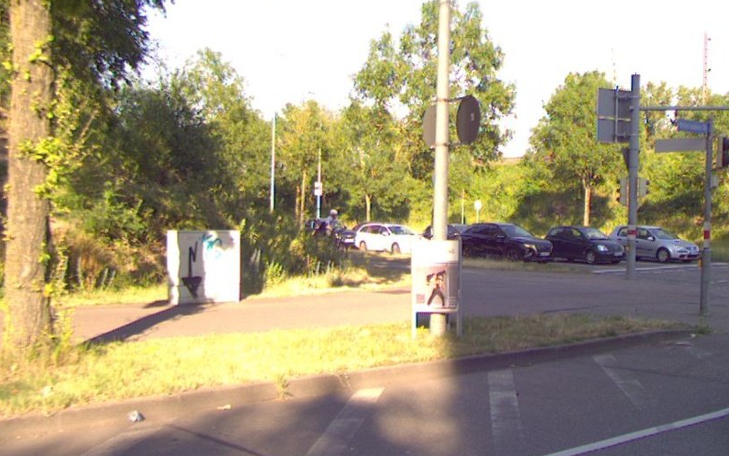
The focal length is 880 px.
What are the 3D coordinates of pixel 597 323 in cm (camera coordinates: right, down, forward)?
(324, 128, 1208)

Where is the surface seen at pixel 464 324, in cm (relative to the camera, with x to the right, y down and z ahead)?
(136, 125, 1177)

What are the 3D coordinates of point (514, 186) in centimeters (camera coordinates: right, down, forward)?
(1304, -342, 7559)

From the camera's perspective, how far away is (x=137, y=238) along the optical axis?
58.8 ft

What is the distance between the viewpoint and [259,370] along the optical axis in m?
8.21

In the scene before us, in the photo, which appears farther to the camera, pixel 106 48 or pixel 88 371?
pixel 106 48

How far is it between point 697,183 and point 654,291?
4263 centimetres

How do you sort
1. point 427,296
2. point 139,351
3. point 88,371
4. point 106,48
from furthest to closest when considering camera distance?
1. point 106,48
2. point 427,296
3. point 139,351
4. point 88,371

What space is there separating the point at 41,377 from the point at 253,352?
2286 mm

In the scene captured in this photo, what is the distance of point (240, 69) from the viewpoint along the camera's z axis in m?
52.8

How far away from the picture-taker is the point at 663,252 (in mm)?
35738

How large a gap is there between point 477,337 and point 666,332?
11.0 feet

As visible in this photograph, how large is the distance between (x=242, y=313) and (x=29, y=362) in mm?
4940

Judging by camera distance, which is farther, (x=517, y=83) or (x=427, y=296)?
(x=517, y=83)

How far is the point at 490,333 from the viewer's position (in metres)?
10.9

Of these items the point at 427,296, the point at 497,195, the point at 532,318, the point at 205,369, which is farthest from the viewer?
the point at 497,195

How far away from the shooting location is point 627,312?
13962 millimetres

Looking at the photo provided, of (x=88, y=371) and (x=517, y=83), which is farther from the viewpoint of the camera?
(x=517, y=83)

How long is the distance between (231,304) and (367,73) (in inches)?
817

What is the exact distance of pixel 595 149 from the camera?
168ft

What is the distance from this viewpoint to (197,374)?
26.3 ft

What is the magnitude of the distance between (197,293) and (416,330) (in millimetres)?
4164

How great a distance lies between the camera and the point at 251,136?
168 feet
